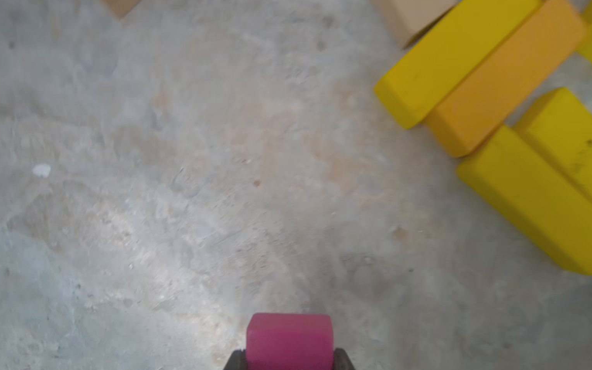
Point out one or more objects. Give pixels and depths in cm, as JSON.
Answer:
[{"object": "magenta block", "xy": [290, 336], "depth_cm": 7.8}]

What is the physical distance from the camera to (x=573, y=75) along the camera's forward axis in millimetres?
175

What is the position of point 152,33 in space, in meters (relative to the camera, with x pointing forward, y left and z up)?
(0.153, 0.081, 0.079)

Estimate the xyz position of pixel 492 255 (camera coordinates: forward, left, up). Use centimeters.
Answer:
(16.0, -12.0, -4.1)

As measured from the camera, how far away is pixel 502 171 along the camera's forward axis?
149 mm

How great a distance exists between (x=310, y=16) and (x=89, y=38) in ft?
0.409

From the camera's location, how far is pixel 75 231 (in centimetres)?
13.9

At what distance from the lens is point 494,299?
15.8 centimetres

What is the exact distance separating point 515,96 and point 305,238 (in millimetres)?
137

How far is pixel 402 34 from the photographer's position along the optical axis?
0.518 feet

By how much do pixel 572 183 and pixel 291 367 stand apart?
184mm

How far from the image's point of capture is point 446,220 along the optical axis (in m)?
0.159

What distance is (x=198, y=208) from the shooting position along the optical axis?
0.147m

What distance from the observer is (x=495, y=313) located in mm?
157

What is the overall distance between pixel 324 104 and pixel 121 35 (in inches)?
4.70
